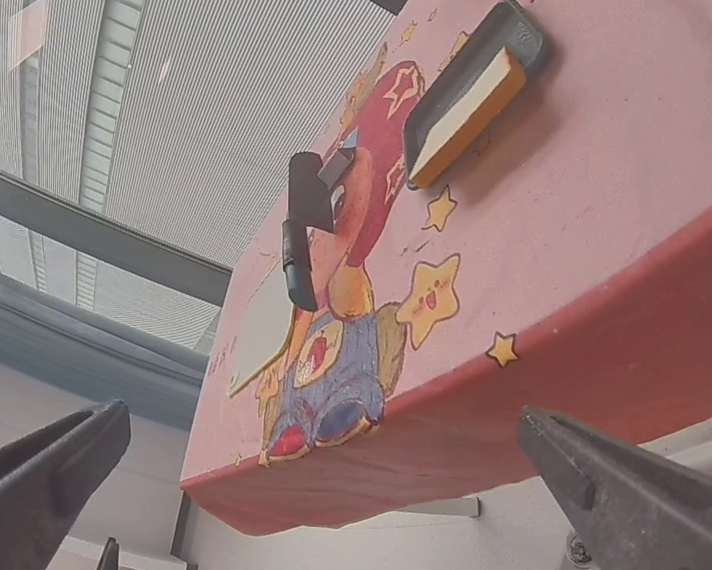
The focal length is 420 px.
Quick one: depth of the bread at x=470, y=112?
Roughly 0.233 metres
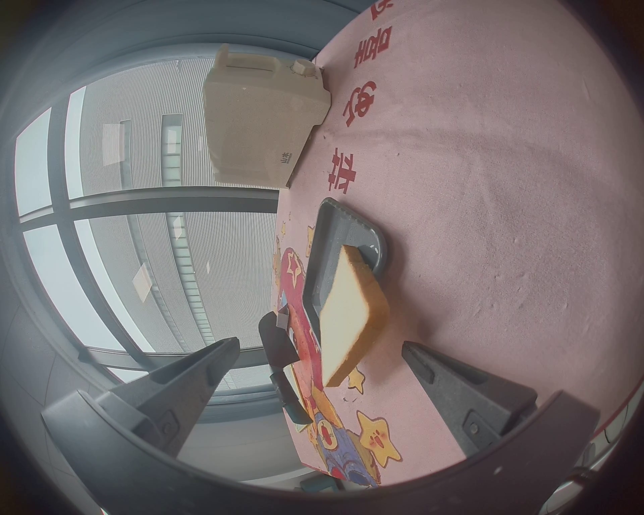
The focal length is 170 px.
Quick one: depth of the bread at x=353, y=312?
Roughly 0.097 metres
